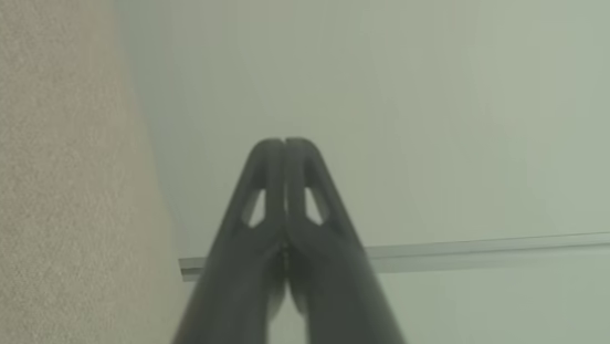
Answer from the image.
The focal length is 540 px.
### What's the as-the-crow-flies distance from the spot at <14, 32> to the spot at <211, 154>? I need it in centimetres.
63.8 centimetres

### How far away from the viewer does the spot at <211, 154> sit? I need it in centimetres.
89.1 centimetres

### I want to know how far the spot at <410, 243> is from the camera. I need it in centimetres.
99.9 centimetres

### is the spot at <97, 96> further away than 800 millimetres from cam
no

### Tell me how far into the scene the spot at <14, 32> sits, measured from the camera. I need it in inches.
10.0 inches

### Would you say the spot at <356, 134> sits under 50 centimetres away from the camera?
no

